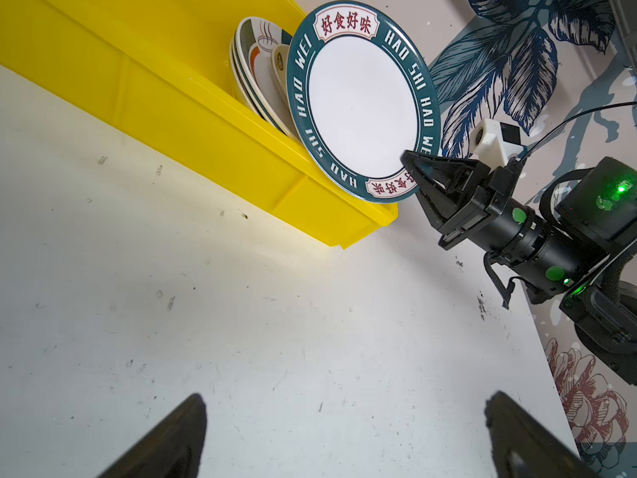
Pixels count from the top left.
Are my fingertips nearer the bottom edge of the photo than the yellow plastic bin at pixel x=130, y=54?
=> Yes
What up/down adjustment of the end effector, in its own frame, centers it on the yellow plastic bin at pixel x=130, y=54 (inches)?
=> 4.2 in up
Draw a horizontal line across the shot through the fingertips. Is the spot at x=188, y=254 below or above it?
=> Above
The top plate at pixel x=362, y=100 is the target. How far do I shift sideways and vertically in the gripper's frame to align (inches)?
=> 0.8 in right, 3.0 in up
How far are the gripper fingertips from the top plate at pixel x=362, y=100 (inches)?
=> 10.8 in
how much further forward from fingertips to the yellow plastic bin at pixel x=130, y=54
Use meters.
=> 0.163 m
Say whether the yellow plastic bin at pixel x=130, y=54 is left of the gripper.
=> Yes
